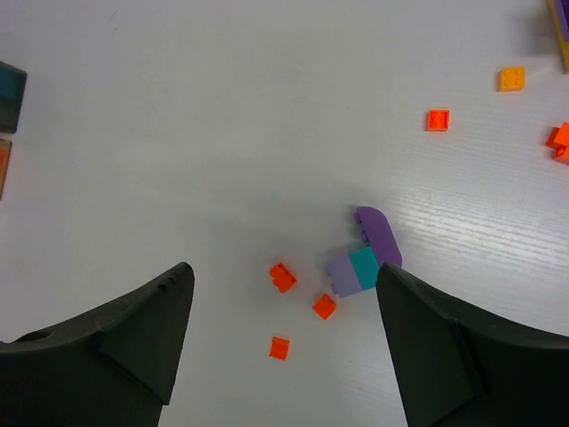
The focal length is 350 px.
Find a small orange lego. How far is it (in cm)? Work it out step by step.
Pixel: (279, 349)
Edges: (277, 358), (282, 338)
Span in the image = sqrt((282 - 277)^2 + (358 - 338)^2) = 21 px
Actual span: about 2.0 cm
Depth = focal length * actual span / span in the image = 350 * 2.0 / 21 = 33.3 cm
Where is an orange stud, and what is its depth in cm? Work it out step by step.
Pixel: (283, 279)
Edges: (273, 268), (290, 287)
Span in the image = sqrt((290 - 273)^2 + (287 - 268)^2) = 25 px
Actual span: about 2.4 cm
Depth = focal length * actual span / span in the image = 350 * 2.4 / 25 = 33.6 cm
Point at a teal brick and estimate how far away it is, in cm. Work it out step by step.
Pixel: (364, 262)
Edges: (359, 250), (373, 287)
Span in the image = sqrt((373 - 359)^2 + (287 - 250)^2) = 40 px
Actual span: about 3.1 cm
Depth = focal length * actual span / span in the image = 350 * 3.1 / 40 = 27.1 cm
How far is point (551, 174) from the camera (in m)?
0.271
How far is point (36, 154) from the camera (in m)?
0.393
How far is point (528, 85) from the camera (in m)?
0.275
